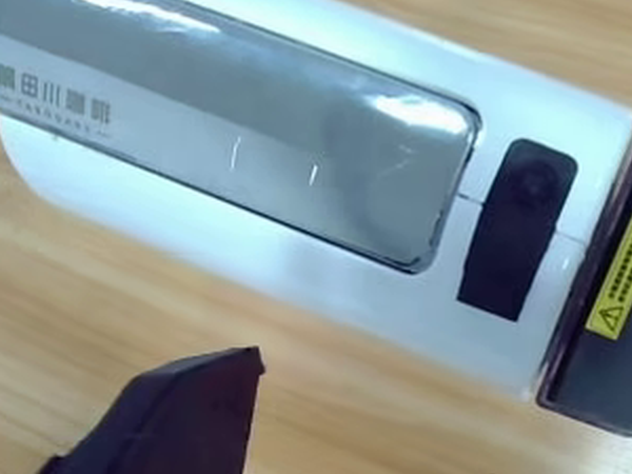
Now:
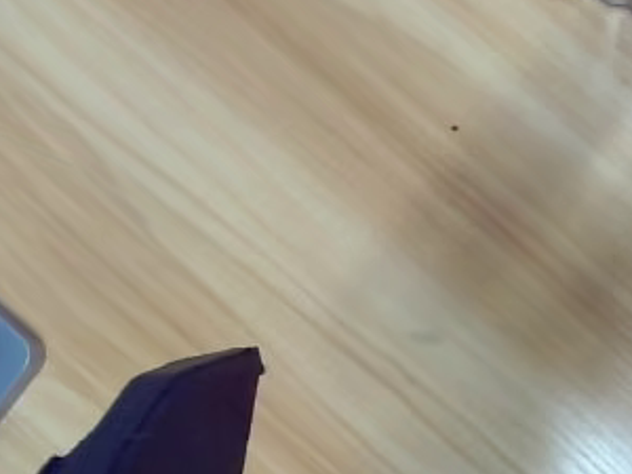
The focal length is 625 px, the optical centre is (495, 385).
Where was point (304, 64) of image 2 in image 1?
[384, 466]
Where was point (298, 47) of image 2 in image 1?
[376, 456]
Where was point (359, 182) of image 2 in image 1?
out of view
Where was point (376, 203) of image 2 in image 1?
out of view
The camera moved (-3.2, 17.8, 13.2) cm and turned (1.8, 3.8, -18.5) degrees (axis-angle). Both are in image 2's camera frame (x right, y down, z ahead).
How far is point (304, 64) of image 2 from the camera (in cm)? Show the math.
Match in image 1: (384, 466)
Lens distortion: small
Without the rotation = (384, 466) rotated by (-1.8, -3.8, 18.5) degrees = (317, 440)
Disparity in y = 440 − 64 = 376 px
Pixels from centre = 440 − 385 = 55 px
Depth = (focal length × move down − pixels from centre × move ahead) / disparity = (625 × 17.8 − 55 × 13.2) / 376 = (11125 − 726) / 376 = 10399 / 376 = 27.7 cm
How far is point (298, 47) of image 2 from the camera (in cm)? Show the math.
Match in image 1: (376, 456)
Lens distortion: small
Without the rotation = (376, 456) rotated by (-1.8, -3.8, 18.5) degrees = (313, 428)
Disparity in y = 428 − 47 = 381 px
Pixels from centre = 428 − 385 = 43 px
Depth = (focal length × move down − pixels from centre × move ahead) / disparity = (625 × 17.8 − 43 × 13.2) / 381 = (11125 − 567.6) / 381 = 10557.4 / 381 = 27.7 cm
